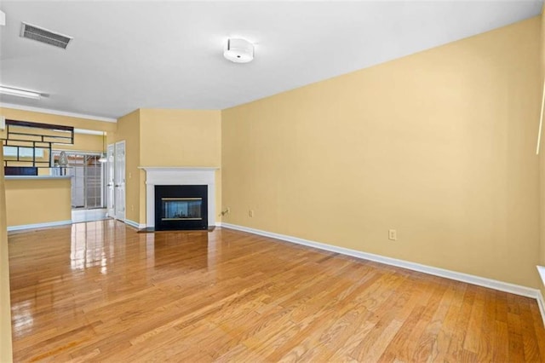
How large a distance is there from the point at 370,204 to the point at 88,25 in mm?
3802

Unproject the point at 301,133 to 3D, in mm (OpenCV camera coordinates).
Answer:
(477, -804, 4410)

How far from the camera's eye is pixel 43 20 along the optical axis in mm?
2541

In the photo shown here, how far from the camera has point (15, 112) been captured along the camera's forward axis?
17.7ft

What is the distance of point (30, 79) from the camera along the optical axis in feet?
13.3

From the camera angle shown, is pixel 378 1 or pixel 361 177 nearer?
pixel 378 1

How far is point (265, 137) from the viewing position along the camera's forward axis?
16.3 ft

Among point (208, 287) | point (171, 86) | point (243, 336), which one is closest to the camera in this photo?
point (243, 336)

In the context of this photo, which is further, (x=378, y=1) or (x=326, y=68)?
(x=326, y=68)

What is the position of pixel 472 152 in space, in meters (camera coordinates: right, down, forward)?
(2.14, -0.32, 2.83)

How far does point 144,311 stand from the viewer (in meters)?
2.30

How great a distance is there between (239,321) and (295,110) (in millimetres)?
3370

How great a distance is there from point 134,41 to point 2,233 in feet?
7.64

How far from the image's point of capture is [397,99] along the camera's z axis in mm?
3348

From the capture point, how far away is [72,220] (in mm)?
6820

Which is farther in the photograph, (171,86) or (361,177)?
(171,86)

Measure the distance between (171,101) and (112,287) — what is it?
3.69m

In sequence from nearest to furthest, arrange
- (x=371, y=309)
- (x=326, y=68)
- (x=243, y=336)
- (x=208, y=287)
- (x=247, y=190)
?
(x=243, y=336), (x=371, y=309), (x=208, y=287), (x=326, y=68), (x=247, y=190)

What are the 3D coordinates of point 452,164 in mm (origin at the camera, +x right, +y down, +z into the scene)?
(2013, -195, 2949)

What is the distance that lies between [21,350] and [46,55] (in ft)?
10.7

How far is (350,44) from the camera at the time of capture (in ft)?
9.85

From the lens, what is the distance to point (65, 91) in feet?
15.1

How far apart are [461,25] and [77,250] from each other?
5.73m
